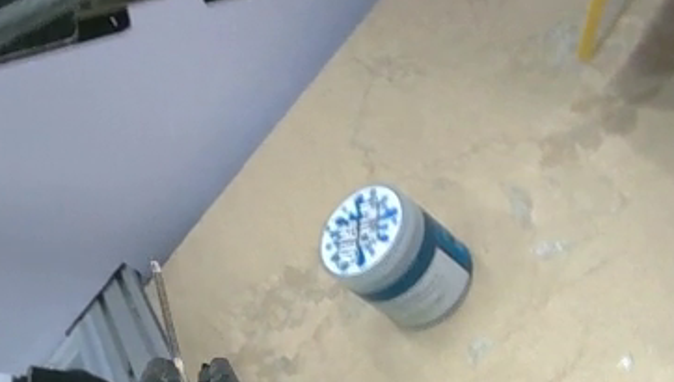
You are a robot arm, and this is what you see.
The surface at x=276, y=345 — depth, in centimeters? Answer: About 58.8 centimeters.
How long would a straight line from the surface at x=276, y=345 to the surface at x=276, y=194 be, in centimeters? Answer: About 15.0 centimeters.
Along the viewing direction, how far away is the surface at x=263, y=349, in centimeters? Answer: About 59.5 centimeters.
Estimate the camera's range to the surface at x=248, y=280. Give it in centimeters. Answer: About 65.3 centimeters.
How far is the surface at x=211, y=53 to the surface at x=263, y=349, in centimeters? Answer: About 28.0 centimeters.
